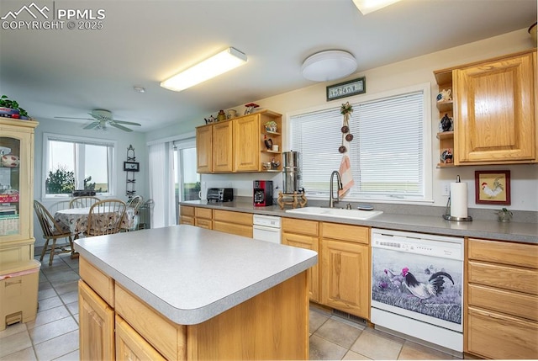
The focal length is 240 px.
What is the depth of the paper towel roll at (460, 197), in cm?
192.5
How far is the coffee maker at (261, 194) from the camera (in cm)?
321.7
